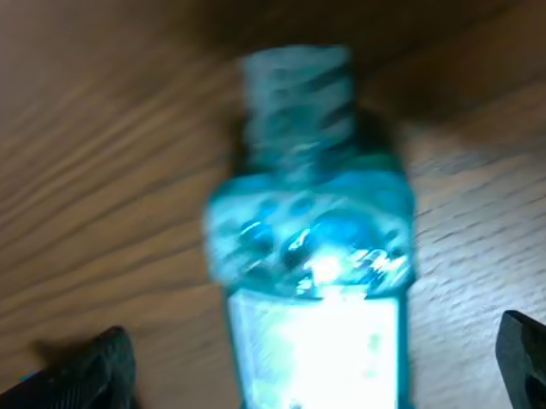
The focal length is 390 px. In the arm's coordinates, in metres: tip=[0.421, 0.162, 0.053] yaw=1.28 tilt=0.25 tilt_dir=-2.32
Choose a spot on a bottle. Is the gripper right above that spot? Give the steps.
Bottle: pixel (310, 256)
Spot straight below the gripper: (322, 309)
Error right in the image ≈ -0.004 m
Error up in the image ≈ 0.017 m
Image right, in the arm's axes = (cos(yaw), sin(yaw)) = (cos(1.28), sin(1.28)) = (0.287, 0.958)
Image up, in the arm's axes = (-sin(yaw), cos(yaw)) = (-0.958, 0.287)
Move = error right × image right + error up × image up = -0.004 × (0.287, 0.958) + 0.017 × (-0.958, 0.287) = (-0.017, 0.001) m
New position = tip + move = (0.421, 0.162) + (-0.017, 0.001) = (0.404, 0.163) m
Length of the move = √((-0.017)² + 0.001²) = 0.017 m
Lined up (within 0.02 m)? 0.017 < 0.02, so yes
